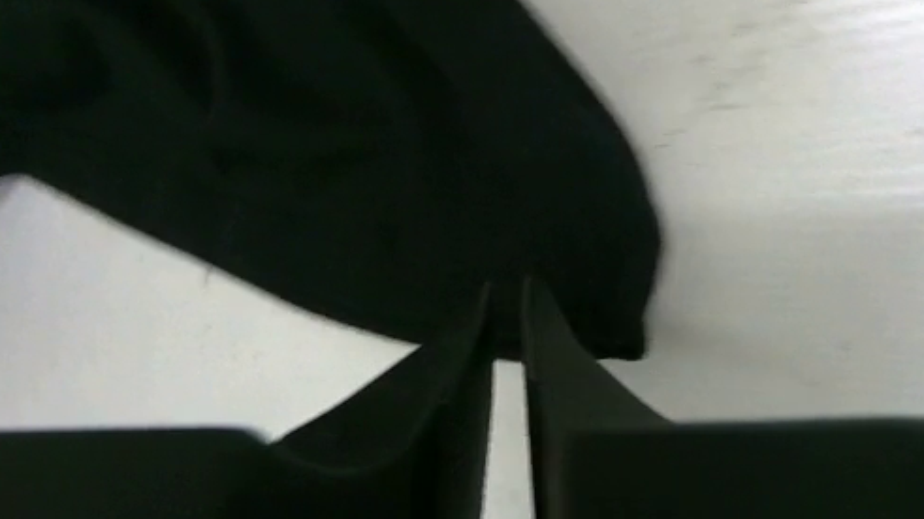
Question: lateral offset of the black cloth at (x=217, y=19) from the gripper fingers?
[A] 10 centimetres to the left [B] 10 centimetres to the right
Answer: A

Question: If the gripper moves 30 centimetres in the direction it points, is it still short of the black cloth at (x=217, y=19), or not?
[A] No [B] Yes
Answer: A

